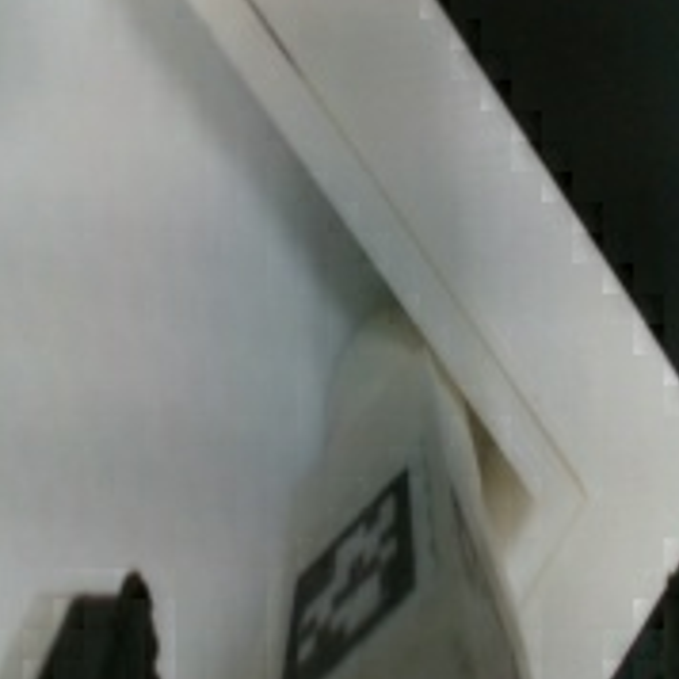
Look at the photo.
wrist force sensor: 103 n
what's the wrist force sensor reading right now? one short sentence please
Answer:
the wrist force sensor reads 103 n.
What's the z-distance of the point at column 398, row 566 from the camera? Roughly is fine.
Answer:
~8 centimetres.
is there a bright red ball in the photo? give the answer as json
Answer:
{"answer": "no"}
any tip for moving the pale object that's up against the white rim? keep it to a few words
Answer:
ease it away from the rim first
How far away from the viewer does the spot at pixel column 547, row 177 sit? Roughly is fine.
Answer:
~11 centimetres.
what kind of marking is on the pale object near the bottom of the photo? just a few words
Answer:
black and white blocky square marker
whether the spot at pixel column 448, row 169 is farther from the viewer than the spot at pixel column 162, row 78
Return a boolean.
Answer:
False
distance camera the spot at pixel column 24, row 20
Roughly is fine.
Answer:
~13 centimetres.
